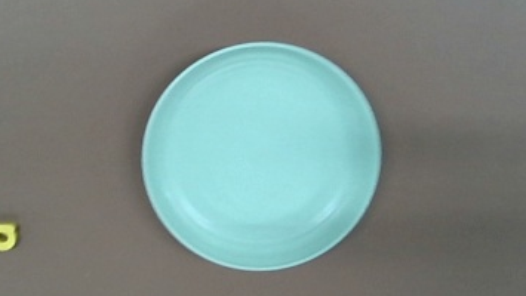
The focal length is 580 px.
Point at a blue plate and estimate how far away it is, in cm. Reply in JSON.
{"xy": [263, 136], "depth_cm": 49.5}
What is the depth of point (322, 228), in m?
0.51
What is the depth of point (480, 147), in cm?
50.2
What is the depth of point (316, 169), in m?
0.50
